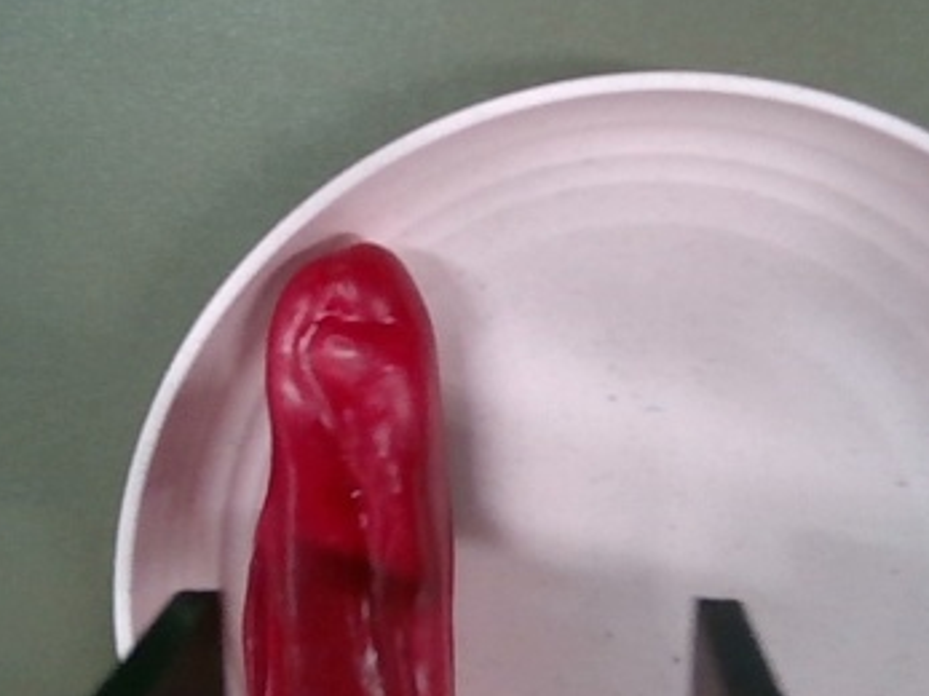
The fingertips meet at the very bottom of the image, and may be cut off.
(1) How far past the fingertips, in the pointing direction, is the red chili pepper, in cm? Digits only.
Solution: 1.1
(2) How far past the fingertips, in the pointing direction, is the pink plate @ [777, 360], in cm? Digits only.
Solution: 4.1
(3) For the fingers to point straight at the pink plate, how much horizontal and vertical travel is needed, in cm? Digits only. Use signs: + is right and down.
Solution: (6.0, -4.4)
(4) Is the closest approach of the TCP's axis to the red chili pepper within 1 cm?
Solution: No
